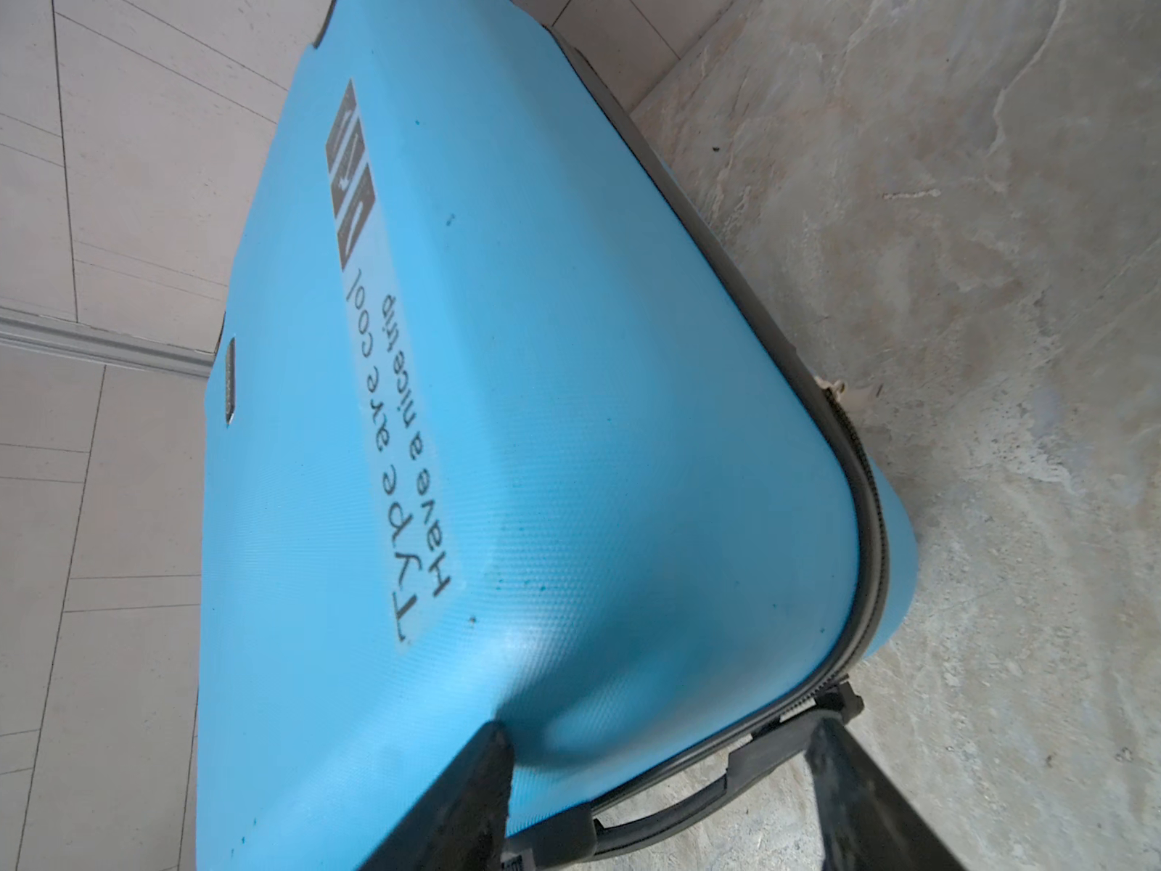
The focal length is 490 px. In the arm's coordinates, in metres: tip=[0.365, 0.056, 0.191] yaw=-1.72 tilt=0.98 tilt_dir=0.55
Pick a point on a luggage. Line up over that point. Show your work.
Luggage: at (556, 515)
Spot straight below the gripper: (721, 721)
Gap right in the image: about -0.003 m
Gap up in the image: about 0.041 m
Image right, in the arm's axes = (cos(yaw), sin(yaw)) = (cos(-1.72), sin(-1.72)) = (-0.149, -0.989)
Image up, in the arm's axes = (-sin(yaw), cos(yaw)) = (0.989, -0.149)
Move = gap right * image right + gap up * image up = -0.003 * (-0.149, -0.989) + 0.041 * (0.989, -0.149) = (0.041, -0.003) m
Target = tip + move = (0.365, 0.056) + (0.041, -0.003) = (0.406, 0.053) m
Length of the move = sqrt(0.041^2 + (-0.003)^2) = 0.041 m
Lined up before moving (within 0.02 m)? 0.041 >= 0.02, so no
